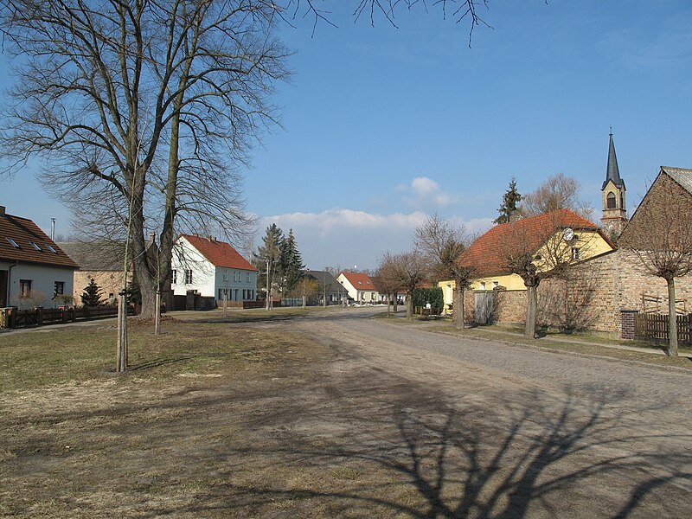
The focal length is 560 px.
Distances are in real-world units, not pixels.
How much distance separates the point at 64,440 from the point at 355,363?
28.7ft

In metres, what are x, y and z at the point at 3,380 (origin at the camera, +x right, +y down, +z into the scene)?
(-6.49, 2.28, 10.54)

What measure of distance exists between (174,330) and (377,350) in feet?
34.3

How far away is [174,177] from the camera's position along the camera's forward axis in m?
27.2

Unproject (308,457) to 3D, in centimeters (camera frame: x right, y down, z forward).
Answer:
(-39, 206, 580)

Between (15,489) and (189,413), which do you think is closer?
(15,489)

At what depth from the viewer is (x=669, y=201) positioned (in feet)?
62.5

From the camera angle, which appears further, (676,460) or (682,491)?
(676,460)

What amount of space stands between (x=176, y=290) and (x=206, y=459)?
64079 mm

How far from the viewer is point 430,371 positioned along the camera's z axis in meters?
13.1

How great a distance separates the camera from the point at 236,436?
6.62m

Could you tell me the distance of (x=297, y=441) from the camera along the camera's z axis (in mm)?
6426

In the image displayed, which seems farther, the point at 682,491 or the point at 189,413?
the point at 189,413

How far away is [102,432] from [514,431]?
5160mm

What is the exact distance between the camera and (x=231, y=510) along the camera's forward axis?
4328mm

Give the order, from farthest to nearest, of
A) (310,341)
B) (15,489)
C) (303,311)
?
(303,311) > (310,341) > (15,489)

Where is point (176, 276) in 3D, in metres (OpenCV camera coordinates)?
(-20.06, 1.99, 65.69)

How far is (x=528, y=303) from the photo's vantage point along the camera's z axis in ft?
74.6

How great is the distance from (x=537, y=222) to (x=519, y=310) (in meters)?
6.11

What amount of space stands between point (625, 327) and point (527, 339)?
3.72 m

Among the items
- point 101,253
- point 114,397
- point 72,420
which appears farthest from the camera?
point 101,253

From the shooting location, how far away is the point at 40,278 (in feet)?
113

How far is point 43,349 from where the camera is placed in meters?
16.2
